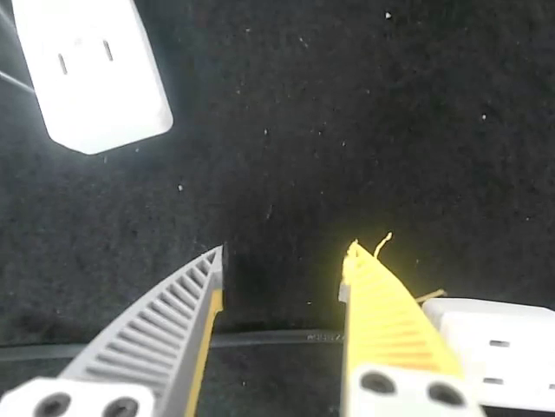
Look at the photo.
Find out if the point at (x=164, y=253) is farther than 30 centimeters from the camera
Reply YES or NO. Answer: NO.
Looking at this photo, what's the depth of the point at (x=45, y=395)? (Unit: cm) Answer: Approx. 6.8 centimeters.
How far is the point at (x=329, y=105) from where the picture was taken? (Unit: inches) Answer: Approx. 5.2 inches.
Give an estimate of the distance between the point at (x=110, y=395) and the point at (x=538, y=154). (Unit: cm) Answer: Approx. 15.0 centimeters.
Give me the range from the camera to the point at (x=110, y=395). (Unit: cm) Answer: Approx. 6.8 centimeters.
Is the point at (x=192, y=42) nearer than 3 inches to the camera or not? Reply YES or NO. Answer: NO.
